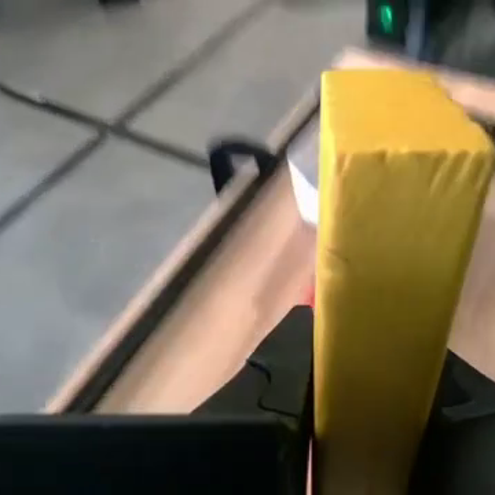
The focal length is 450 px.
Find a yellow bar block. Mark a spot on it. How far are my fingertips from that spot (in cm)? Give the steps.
Where the fingertips would meet: at (342, 329), depth ≈ 11.0 cm
Yellow bar block: at (406, 151), depth ≈ 4.8 cm
Ahead = object depth - fingertip depth = 4.8 - 11.0 = -6.2 cm
Right of the fingertips ≈ 0.1 cm
Down from the fingertips ≈ -3.0 cm
Distance = √(ahead² + right² + down²) = √((-6.2)² + 0.1² + (-3.0)²) = 6.9 cm
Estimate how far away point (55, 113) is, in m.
2.229
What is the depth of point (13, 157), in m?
2.025
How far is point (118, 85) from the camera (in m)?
2.386
